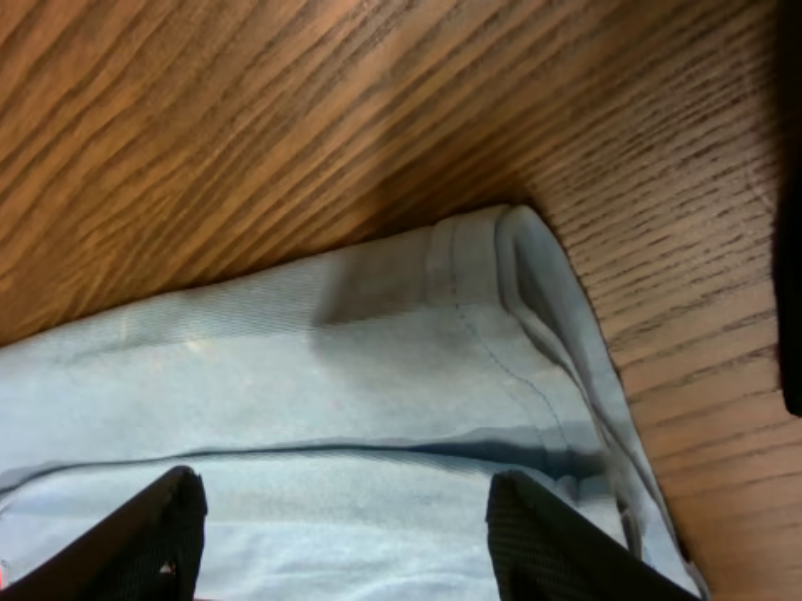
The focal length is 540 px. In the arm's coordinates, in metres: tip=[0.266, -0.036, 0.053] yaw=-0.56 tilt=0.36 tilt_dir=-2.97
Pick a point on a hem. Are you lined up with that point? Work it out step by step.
Hem: at (517, 284)
Spot straight below the gripper: (406, 304)
Gap right in the picture ≈ 0.024 m
Gap up in the picture ≈ 0.012 m
Picture right, in the arm's axes = (cos(yaw), sin(yaw)) = (cos(-0.56), sin(-0.56)) = (0.847, -0.531)
Picture up, in the arm's axes = (-sin(yaw), cos(yaw)) = (0.531, 0.847)
Move = gap right · picture right + gap up · picture up = 0.024 · (0.847, -0.531) + 0.012 · (0.531, 0.847) = (0.027, -0.003) m
Target = tip + move = (0.266, -0.036) + (0.027, -0.003) = (0.293, -0.039) m
Distance to move = √(0.027² + (-0.003)²) = 0.027 m
Lined up (within 0.02 m)? 0.027 ≥ 0.02, so no
